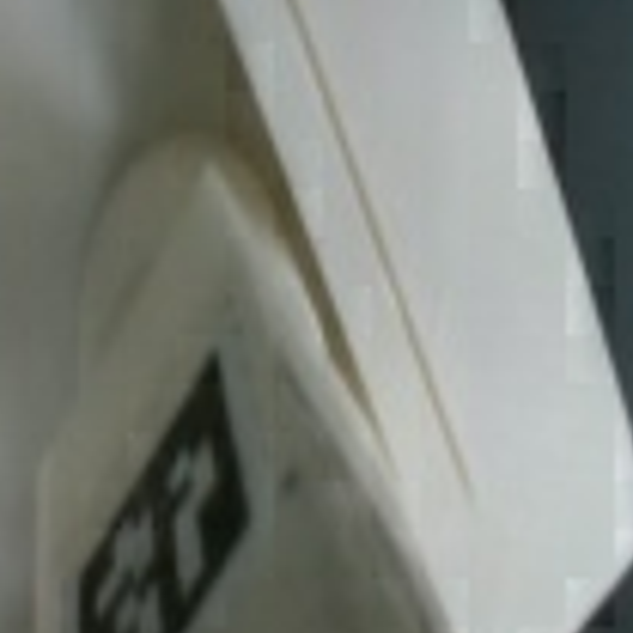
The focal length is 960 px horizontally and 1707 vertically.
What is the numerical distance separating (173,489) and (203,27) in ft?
0.19

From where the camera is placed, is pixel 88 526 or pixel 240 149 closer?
pixel 88 526

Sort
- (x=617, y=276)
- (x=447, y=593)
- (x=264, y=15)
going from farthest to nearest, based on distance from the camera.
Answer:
1. (x=617, y=276)
2. (x=447, y=593)
3. (x=264, y=15)

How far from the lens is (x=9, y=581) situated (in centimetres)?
14.7

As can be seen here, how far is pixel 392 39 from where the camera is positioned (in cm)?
11.8

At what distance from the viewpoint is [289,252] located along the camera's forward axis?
125mm

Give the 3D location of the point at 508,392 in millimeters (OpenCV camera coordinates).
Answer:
(25, 6, 131)

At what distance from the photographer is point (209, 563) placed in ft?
0.26

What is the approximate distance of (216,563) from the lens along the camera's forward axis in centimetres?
7.8

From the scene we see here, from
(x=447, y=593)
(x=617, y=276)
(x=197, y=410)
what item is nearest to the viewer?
(x=197, y=410)

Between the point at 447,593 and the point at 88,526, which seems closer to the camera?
the point at 88,526

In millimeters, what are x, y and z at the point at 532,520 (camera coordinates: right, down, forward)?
(29, 16, 137)

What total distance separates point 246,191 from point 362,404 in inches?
0.87

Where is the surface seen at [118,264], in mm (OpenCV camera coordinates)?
(-26, -4, 127)

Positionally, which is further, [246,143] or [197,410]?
[246,143]

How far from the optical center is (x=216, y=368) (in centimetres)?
9.4

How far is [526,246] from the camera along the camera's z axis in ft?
0.42

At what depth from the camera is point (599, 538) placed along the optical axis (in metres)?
0.14

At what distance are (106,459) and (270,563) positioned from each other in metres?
0.04

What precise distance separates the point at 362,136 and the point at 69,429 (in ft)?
0.13

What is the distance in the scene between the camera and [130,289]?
12.0cm

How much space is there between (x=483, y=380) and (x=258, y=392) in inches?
2.03
